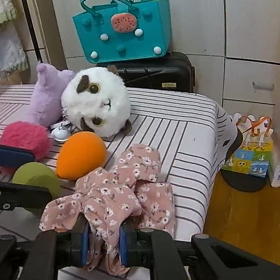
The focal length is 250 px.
What depth would a depth sensor at the camera report for the spot at pixel (x=26, y=52)? Measure in inches.
Answer:
around 48.6 inches
From this vantage point, how far off is the bunched pink floral cloth at (x=116, y=197)? Measure in inches.
Answer:
around 5.2 inches
Estimate the camera's range to the spot at pixel (x=70, y=247). Measure in inches.
Answer:
around 3.7 inches
Which is farther away in this picture, the teal bag at (x=123, y=33) or the spot at pixel (x=46, y=155)?
Answer:
the teal bag at (x=123, y=33)
Which is closer to the camera if you compare the spot at pixel (x=142, y=136) and the spot at pixel (x=219, y=125)?
Answer:
the spot at pixel (x=142, y=136)
From the teal bag at (x=123, y=33), how far is the bunched pink floral cloth at (x=116, y=197)? Measure in inches.
Answer:
around 30.6 inches
How much distance separates the camera from the spot at pixel (x=70, y=58)? Measure in inches.
Answer:
around 42.5 inches
